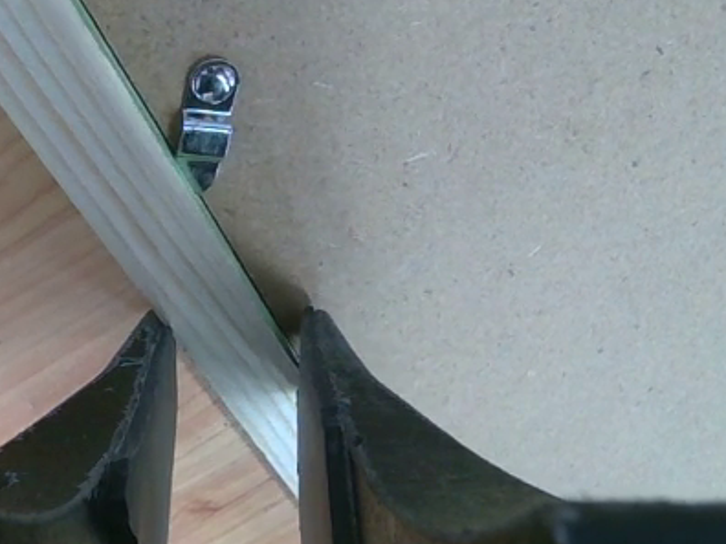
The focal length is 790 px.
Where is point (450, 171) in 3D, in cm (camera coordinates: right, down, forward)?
(1.5, -1.9, 14.8)

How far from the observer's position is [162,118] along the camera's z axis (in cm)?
12.2

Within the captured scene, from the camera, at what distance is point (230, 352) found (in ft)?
0.48

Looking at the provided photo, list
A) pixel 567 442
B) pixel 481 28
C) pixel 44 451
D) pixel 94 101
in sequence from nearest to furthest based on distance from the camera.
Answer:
pixel 44 451, pixel 94 101, pixel 481 28, pixel 567 442

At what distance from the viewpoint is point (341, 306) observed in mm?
159

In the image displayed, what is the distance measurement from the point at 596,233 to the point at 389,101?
0.06 m

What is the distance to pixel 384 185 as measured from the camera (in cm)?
14.5

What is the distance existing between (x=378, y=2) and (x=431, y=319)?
0.231ft

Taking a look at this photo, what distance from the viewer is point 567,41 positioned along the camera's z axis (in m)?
0.14

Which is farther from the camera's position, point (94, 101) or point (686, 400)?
point (686, 400)

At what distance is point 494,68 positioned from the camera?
13.8 centimetres

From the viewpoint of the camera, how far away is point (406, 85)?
134mm

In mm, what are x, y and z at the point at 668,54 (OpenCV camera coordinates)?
(54, -39, 148)

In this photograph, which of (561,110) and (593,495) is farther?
(593,495)

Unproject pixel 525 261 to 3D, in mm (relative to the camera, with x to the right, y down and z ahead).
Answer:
(32, -2, 168)

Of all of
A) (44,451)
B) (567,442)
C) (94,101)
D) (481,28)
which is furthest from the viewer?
(567,442)

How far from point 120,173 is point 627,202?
103 millimetres

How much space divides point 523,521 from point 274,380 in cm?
11.5

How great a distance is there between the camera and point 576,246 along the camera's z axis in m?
0.17

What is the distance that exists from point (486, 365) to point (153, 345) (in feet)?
0.30

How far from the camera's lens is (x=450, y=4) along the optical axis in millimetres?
128
